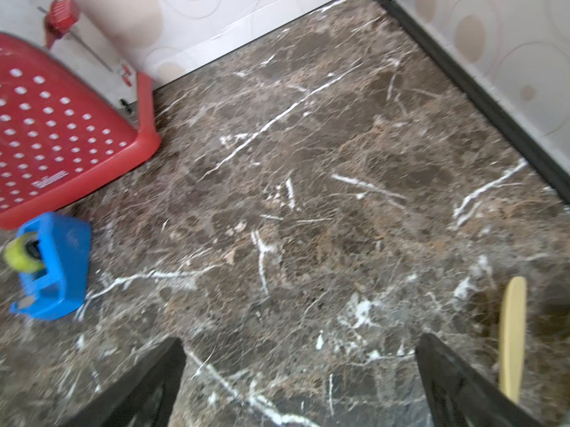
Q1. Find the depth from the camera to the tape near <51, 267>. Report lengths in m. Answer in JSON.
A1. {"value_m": 0.305}

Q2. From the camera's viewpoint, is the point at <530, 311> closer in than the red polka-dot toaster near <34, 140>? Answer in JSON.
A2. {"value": true}

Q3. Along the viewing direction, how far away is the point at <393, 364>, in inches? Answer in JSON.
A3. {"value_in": 7.8}

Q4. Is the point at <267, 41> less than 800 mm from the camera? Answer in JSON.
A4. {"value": true}

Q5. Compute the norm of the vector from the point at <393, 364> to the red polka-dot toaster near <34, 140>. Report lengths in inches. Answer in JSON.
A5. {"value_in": 17.4}

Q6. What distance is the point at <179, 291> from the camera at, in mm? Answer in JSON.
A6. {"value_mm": 283}

